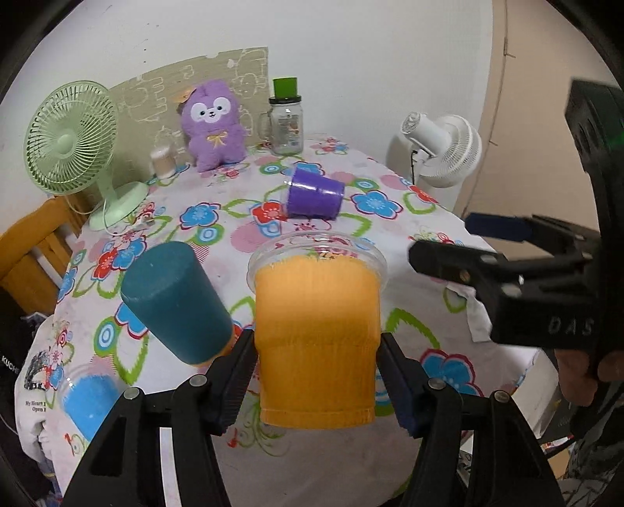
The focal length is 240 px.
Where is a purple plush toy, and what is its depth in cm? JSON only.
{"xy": [211, 124], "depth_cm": 40.5}
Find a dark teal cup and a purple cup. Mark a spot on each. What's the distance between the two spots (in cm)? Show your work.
Dark teal cup: at (167, 289), depth ≈ 12.7 cm
Purple cup: at (315, 196), depth ≈ 29.8 cm
Gap in the image plane ≈ 14.1 cm
Depth gap = 29.8 - 12.7 = 17.1 cm
Total distance = √(gap in the image plane² + depth gap²) = √(14.1² + 17.1²) = 22.2 cm
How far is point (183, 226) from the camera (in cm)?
33.2
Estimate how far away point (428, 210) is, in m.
0.357
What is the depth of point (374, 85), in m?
0.574
